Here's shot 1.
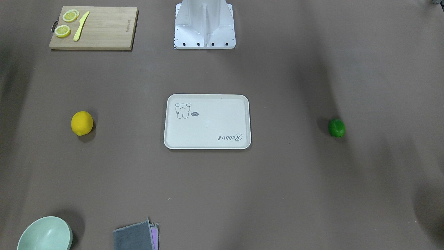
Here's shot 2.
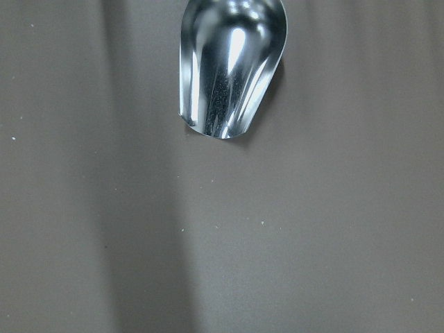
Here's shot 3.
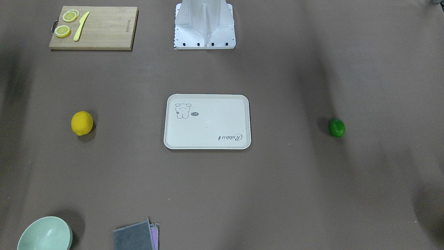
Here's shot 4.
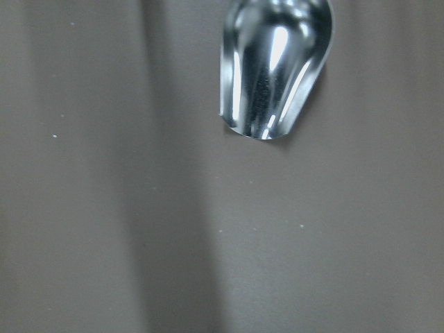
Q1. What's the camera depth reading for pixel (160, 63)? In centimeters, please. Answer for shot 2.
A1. 33.2

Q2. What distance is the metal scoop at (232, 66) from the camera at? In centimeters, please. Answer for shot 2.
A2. 31.9

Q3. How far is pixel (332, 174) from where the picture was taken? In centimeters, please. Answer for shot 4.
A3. 32.8

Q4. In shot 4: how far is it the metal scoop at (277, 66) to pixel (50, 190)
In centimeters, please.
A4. 27.1

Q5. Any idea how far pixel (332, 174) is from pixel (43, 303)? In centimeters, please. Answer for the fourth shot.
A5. 34.3

